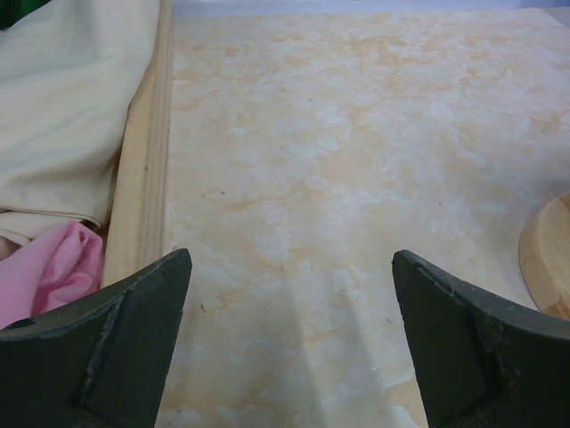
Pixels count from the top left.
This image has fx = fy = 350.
* **the surface at 513,203 depth:** 0.28 m
* **depth at the surface at 499,342:** 0.07 m
* **deeper object, the surface at 101,143 vs the surface at 166,237:** the surface at 166,237
* **lens-to-surface at 394,268 distance:** 0.15 m
* **camera depth of the surface at 88,147:** 0.20 m
* **spatial distance the surface at 394,268 to the surface at 101,143:** 0.18 m
* **the surface at 544,191 distance to camera:** 0.29 m
